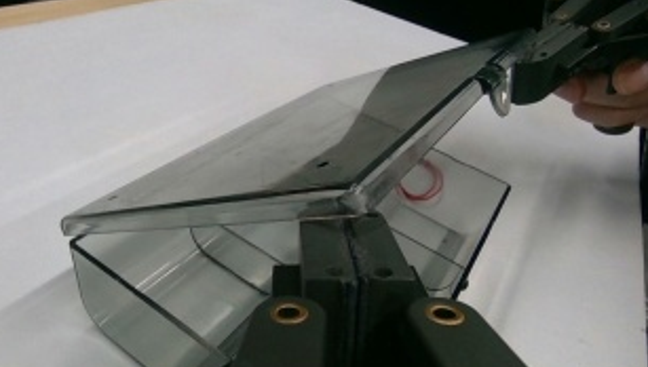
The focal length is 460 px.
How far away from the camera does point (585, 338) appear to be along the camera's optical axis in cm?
24.1

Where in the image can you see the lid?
[294,157]

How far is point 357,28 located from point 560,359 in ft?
1.468

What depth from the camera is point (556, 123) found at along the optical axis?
1.538ft

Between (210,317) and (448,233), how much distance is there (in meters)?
0.157

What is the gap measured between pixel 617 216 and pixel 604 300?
0.352 ft

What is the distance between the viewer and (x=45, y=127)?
28.0 cm

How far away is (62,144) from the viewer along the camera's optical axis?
27.0cm

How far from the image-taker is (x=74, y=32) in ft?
1.305

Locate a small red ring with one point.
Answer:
(421,182)

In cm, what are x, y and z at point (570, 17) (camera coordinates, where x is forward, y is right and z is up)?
(24.6, 12.6, 8.4)

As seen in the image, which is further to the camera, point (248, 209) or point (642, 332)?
point (642, 332)

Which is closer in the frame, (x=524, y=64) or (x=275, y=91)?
(x=524, y=64)

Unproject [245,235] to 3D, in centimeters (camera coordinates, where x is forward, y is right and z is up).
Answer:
(24.1, -4.2, -2.8)

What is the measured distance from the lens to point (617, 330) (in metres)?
0.251

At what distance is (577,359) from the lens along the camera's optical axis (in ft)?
0.745

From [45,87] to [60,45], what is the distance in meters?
0.076

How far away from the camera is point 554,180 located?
0.373 m

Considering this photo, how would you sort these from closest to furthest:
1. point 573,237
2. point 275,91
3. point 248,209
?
point 248,209 → point 573,237 → point 275,91
